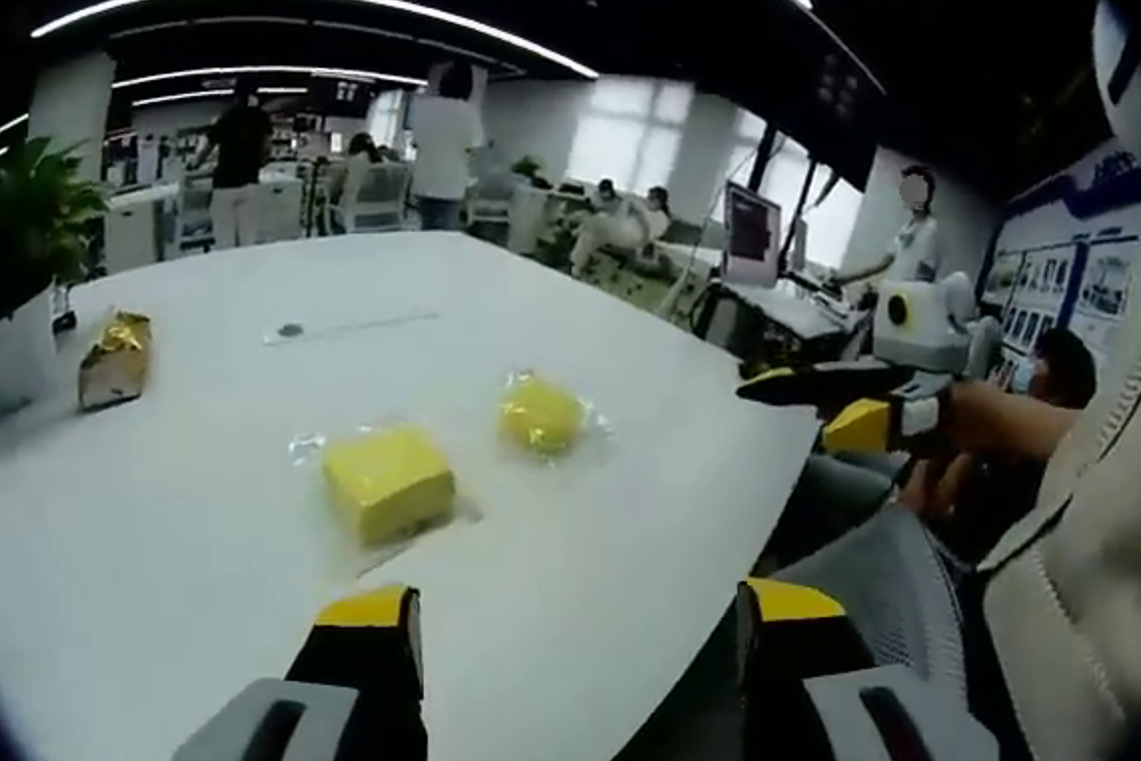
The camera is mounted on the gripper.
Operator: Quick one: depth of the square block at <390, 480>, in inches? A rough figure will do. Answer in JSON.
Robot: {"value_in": 11}
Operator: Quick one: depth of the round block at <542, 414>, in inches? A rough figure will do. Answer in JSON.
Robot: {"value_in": 16}
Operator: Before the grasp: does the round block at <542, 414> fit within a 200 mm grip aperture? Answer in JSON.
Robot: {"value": true}
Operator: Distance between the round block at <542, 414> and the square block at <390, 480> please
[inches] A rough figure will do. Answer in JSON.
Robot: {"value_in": 7}
